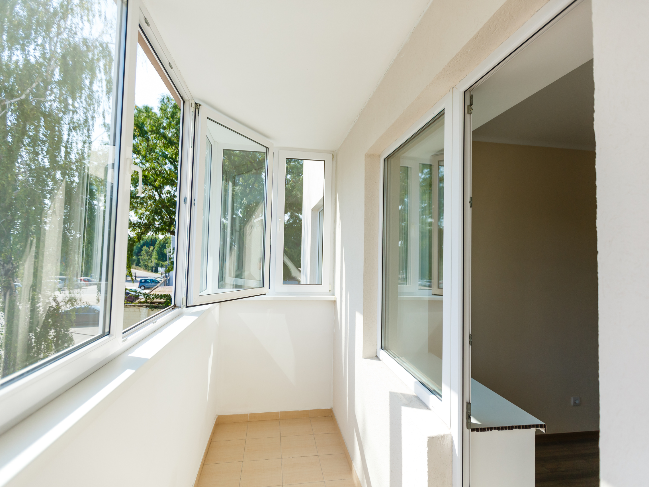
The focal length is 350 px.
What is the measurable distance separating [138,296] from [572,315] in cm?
352

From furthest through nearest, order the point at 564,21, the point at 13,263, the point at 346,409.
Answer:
1. the point at 346,409
2. the point at 564,21
3. the point at 13,263

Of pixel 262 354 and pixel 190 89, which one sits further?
pixel 262 354

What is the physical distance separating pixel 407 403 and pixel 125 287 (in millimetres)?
1417

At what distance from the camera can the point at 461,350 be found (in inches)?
56.4

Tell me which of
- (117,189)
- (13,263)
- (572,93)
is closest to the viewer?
(13,263)

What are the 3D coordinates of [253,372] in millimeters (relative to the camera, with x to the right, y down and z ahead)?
(-694, 1250, 3424)

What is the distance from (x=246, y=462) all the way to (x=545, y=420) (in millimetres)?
2608

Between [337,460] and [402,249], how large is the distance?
183 centimetres

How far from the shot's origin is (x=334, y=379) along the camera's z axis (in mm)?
3458

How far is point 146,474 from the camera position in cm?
138

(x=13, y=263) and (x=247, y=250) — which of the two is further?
(x=247, y=250)

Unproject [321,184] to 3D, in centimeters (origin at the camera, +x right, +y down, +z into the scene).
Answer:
(-4, -64, 383)

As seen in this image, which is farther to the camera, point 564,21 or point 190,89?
point 190,89

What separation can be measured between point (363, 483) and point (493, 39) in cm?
256

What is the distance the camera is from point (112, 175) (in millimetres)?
1326

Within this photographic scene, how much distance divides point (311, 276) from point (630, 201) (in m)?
3.17

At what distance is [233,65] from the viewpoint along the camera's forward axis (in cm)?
205

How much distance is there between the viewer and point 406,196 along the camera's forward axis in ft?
6.72

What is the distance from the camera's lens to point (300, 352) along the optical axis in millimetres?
3510

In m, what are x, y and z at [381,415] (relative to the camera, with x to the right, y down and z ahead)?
(0.32, 0.99, 2.03)

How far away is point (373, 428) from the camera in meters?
2.17

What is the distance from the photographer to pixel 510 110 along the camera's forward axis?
2472 millimetres
